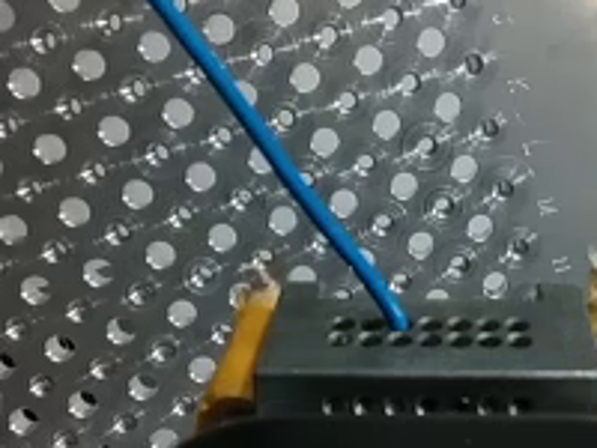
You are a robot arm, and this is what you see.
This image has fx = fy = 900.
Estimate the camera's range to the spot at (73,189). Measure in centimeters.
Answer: 31.3
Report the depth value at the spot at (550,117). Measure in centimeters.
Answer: 30.4
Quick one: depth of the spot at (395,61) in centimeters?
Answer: 30.4
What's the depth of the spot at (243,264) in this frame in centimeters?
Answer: 31.8
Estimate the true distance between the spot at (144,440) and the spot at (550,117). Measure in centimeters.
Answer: 18.3
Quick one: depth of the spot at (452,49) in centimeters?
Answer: 30.2
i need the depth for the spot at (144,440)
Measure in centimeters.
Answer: 32.8
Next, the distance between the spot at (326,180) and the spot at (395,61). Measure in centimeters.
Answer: 4.7
